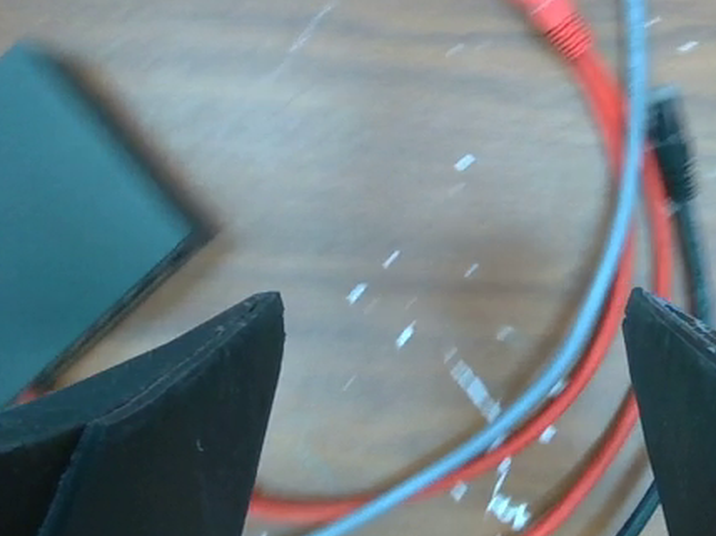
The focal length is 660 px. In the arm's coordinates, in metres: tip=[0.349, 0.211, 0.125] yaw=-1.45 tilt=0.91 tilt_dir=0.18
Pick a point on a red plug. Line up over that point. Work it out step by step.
Red plug: pixel (553, 12)
Spot straight below the gripper: (476, 282)
Offset right in the image ≈ 0.030 m
Offset up in the image ≈ 0.100 m
Image right, in the arm's axes = (cos(yaw), sin(yaw)) = (cos(-1.45), sin(-1.45)) = (0.121, -0.993)
Image up, in the arm's axes = (-sin(yaw), cos(yaw)) = (0.993, 0.121)
Move = offset right · image right + offset up · image up = 0.030 · (0.121, -0.993) + 0.100 · (0.993, 0.121) = (0.103, -0.018) m
New position = tip + move = (0.349, 0.211) + (0.103, -0.018) = (0.452, 0.193) m
Length of the move = √(0.103² + (-0.018)²) = 0.105 m
Already lined up (within 0.02 m)? 0.105 ≥ 0.02, so no
